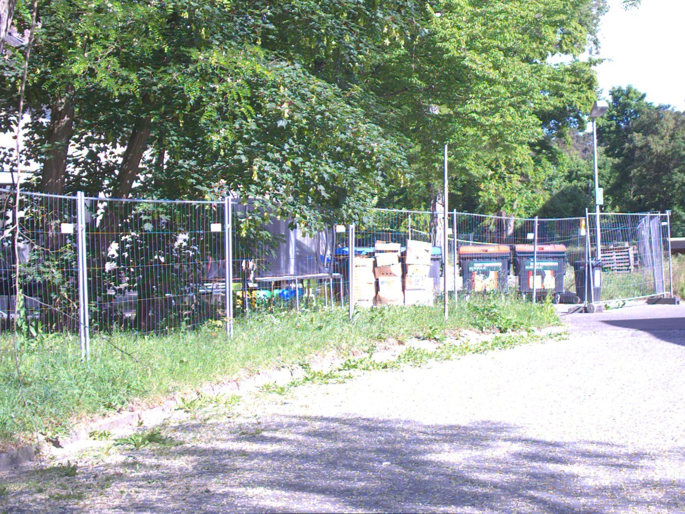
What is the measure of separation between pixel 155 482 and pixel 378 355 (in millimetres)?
8869

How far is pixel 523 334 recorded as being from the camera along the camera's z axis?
77.1ft

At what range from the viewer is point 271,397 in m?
14.7

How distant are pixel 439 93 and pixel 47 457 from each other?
2664cm

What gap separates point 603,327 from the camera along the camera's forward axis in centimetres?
2643

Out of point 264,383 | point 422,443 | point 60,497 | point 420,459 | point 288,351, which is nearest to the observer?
point 60,497

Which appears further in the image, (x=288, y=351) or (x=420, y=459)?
(x=288, y=351)

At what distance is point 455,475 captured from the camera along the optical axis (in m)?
9.64

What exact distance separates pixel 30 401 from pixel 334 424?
99.3 inches

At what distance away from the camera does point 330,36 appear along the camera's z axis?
22.0m

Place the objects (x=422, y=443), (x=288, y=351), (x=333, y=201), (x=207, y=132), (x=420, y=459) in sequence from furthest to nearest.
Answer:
(x=207, y=132) → (x=333, y=201) → (x=288, y=351) → (x=422, y=443) → (x=420, y=459)

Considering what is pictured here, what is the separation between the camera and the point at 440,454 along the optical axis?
10.6 meters

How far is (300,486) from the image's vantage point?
365 inches

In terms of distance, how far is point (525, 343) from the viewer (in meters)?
21.8

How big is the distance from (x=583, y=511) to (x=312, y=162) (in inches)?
414

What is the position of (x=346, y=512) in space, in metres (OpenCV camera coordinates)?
(0.02, 1.44, 8.31)

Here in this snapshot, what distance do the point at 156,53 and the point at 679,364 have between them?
7.46 meters

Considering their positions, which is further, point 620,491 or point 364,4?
point 364,4

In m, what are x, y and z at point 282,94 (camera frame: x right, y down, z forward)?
(-0.75, -2.03, 18.43)

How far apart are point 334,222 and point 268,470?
30.0 ft

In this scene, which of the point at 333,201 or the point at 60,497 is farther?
the point at 333,201

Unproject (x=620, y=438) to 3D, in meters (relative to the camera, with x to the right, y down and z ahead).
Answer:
(2.15, 1.40, 11.34)

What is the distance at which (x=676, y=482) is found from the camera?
30.4 ft
